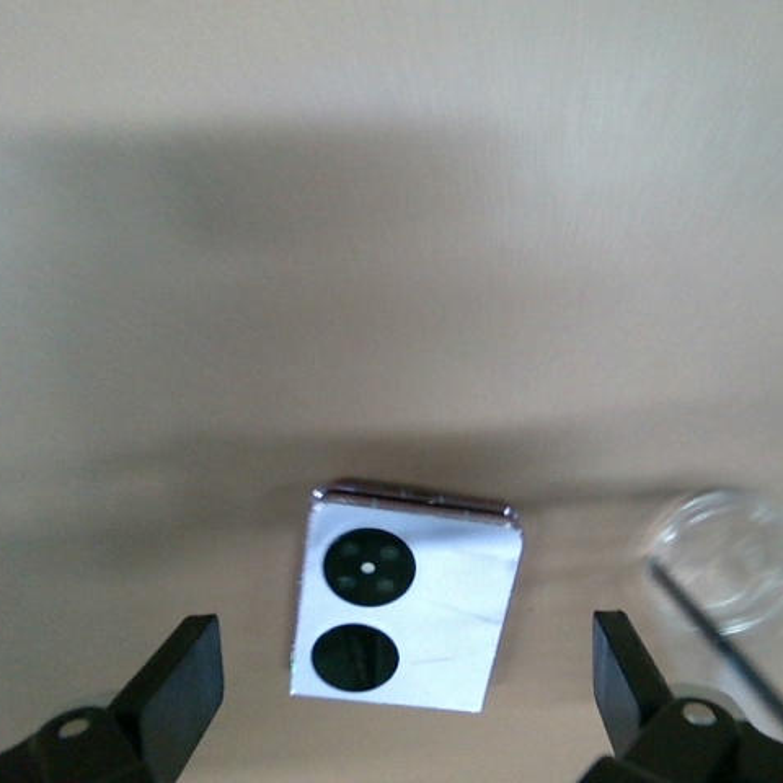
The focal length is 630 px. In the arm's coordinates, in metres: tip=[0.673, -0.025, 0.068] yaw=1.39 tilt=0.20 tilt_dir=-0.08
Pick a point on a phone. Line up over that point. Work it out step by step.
Phone: at (405, 620)
Where the gripper would land: (413, 502)
Offset right in the image ≈ -0.005 m
Offset up in the image ≈ -0.048 m
Image right, in the arm's axes = (cos(yaw), sin(yaw)) = (cos(1.39), sin(1.39)) = (0.180, 0.984)
Image up, in the arm's axes = (-sin(yaw), cos(yaw)) = (-0.984, 0.180)
Move = offset right * image right + offset up * image up = -0.005 * (0.180, 0.984) + (-0.048) * (-0.984, 0.180) = (0.046, -0.014) m
Goal = tip + move = (0.673, -0.025) + (0.046, -0.014) = (0.719, -0.039) m
Length of the move = sqrt(0.046^2 + (-0.014)^2) = 0.048 m
Lined up already (within 0.02 m)? 0.048 >= 0.02, so no
